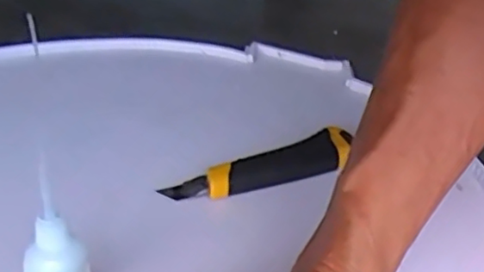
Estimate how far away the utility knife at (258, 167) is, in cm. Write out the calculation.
Edge pixels: (164, 196), (351, 135)
Actual span across the view ≈ 14.7 cm
Span in pixels = √((351 - 164)² + (196 - 135)²) = 197 px
Focal length ≈ 630 px
Distance = focal length × actual span / span in pixels = 630 × 14.7 / 197 = 47.0 cm
